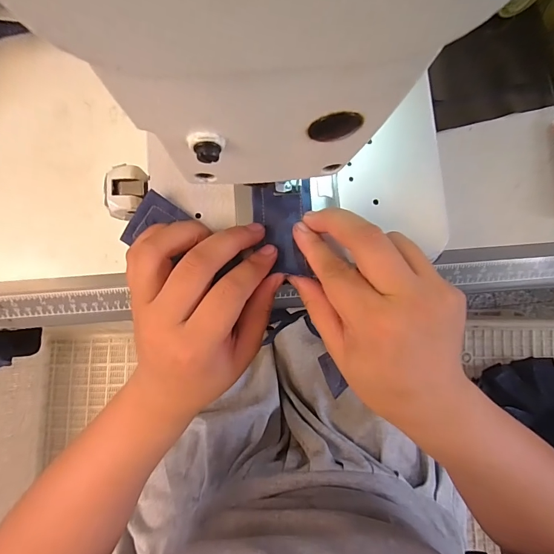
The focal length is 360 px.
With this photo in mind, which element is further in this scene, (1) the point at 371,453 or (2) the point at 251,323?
(1) the point at 371,453

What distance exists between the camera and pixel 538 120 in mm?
341

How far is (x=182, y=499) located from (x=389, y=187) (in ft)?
1.324

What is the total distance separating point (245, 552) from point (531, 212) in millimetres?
379

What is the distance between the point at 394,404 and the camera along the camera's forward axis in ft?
0.612

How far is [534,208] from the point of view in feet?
1.109

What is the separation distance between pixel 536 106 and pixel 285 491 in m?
0.460

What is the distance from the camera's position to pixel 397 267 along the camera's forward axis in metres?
0.176

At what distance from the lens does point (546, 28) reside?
1.116 feet

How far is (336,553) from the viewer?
0.817 ft

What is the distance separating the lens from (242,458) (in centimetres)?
43.2

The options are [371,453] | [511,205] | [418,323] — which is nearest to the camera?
[418,323]

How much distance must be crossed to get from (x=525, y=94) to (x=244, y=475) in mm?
492

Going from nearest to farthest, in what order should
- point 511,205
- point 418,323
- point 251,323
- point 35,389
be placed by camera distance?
point 418,323 → point 251,323 → point 511,205 → point 35,389

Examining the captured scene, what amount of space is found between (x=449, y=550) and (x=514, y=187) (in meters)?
0.372

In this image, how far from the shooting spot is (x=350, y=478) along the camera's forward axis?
0.381 meters

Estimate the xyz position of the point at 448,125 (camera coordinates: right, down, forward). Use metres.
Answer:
(0.169, -0.148, 0.346)

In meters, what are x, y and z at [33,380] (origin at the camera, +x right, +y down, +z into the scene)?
(-0.667, 0.285, 1.017)

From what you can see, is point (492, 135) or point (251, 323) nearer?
point (251, 323)

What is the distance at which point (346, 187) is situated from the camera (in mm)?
226

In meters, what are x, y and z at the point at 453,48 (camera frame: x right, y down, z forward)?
(0.168, -0.216, 0.335)

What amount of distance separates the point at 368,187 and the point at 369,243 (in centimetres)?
6.2

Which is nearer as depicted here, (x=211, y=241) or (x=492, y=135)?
(x=211, y=241)
